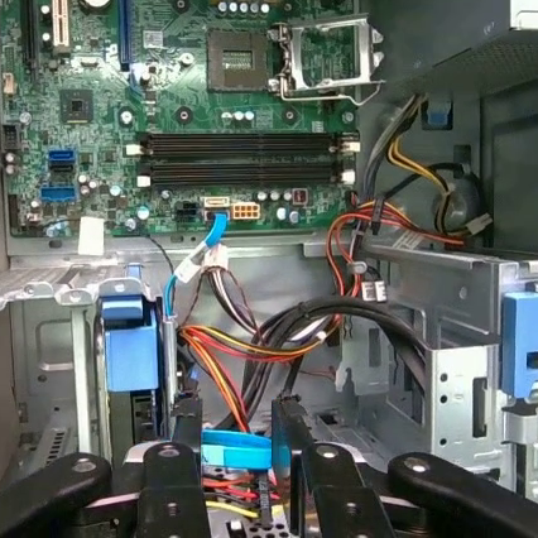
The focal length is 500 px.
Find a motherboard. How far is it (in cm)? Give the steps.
Pixel: (164, 109)
Endpoints: (0, 84), (337, 84)
Size in pixels = 337 − 0 = 337 px
Actual size ≈ 22.6 cm
Distance = focal length × actual size ÷ size in pixels = 500 × 22.6 ÷ 337 = 33.5 cm
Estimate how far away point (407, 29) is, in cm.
30.9
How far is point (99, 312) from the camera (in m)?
0.21
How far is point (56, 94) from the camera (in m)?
0.33
